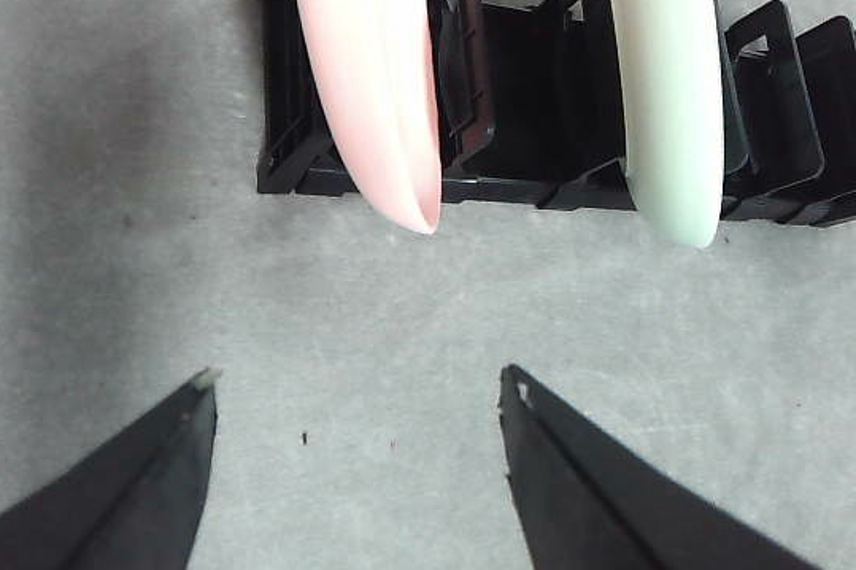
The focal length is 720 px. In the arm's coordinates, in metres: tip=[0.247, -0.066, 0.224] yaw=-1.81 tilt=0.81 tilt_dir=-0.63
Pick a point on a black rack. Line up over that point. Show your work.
Black rack: pixel (529, 97)
Where the gripper would land: (181, 459)
Gap right in the picture ≈ 0.179 m
Gap up in the picture ≈ 0.200 m
Picture right, in the arm's axes = (cos(yaw), sin(yaw)) = (cos(-1.81), sin(-1.81)) = (-0.237, -0.972)
Picture up, in the arm's axes = (-sin(yaw), cos(yaw)) = (0.972, -0.237)
Move = gap right · picture right + gap up · picture up = 0.179 · (-0.237, -0.972) + 0.200 · (0.972, -0.237) = (0.152, -0.221) m
New position = tip + move = (0.247, -0.066) + (0.152, -0.221) = (0.399, -0.287) m
Length of the move = √(0.152² + (-0.221)²) = 0.268 m
Lined up already (within 0.02 m)? 0.268 ≥ 0.02, so no
